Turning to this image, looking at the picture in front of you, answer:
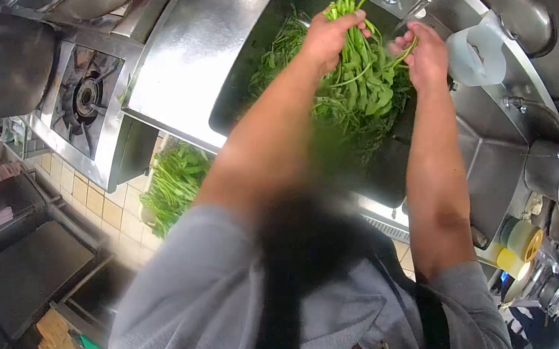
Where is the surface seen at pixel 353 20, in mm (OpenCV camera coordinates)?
(110, -241, 290)

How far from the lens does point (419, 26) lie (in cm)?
28.6

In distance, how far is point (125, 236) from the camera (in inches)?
54.13

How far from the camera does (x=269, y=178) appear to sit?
287mm

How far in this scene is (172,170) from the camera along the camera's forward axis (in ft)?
2.16

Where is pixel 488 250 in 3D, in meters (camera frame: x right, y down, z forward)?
(0.762, 0.286, 0.558)

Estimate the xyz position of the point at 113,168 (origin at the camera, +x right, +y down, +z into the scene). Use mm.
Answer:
(-481, -15, 545)

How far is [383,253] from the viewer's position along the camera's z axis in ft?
0.93

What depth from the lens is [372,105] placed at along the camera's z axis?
45.0 centimetres

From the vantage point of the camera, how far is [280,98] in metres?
0.32

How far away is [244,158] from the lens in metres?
0.30

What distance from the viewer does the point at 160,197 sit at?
2.168 ft
